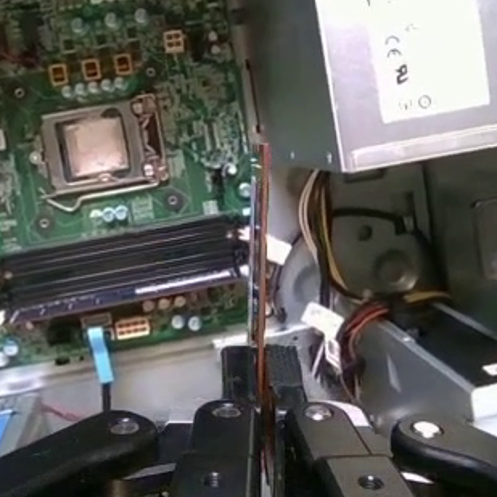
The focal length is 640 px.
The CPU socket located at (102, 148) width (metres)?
I'd estimate 0.065 metres.
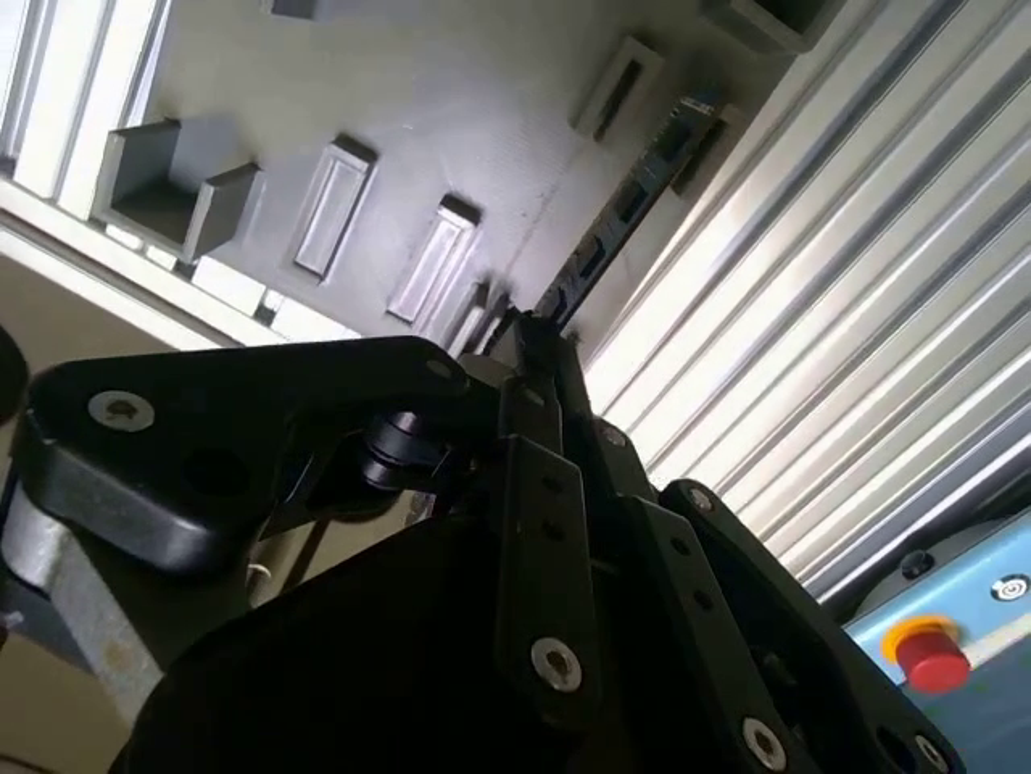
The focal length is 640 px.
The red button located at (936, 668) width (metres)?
I'd estimate 0.028 metres.
